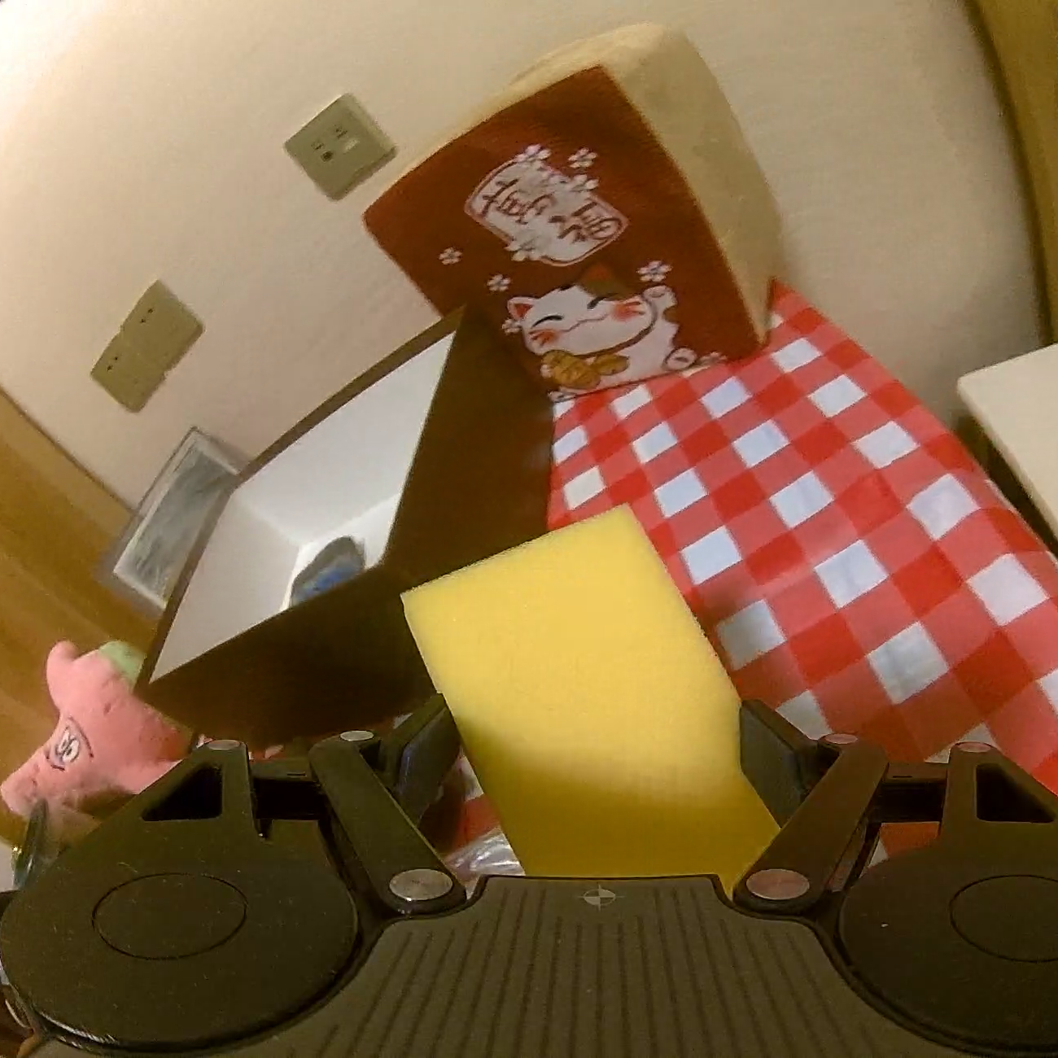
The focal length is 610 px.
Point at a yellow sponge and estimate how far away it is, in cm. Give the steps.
Location: (583, 684)
Opposite edges: (479, 779), (722, 669)
Span in the image = √((722 − 479)² + (779 − 669)²) = 267 px
Actual span ≈ 6.1 cm
Depth = focal length × actual span ÷ span in the image = 610 × 6.1 ÷ 267 = 13.9 cm
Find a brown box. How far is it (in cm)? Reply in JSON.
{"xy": [426, 461], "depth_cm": 30.9}
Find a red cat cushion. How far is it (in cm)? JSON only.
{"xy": [606, 215], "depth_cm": 32.9}
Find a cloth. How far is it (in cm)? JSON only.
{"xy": [864, 582], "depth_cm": 26.3}
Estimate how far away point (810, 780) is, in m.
0.097
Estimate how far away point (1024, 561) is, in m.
0.217
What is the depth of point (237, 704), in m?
0.380
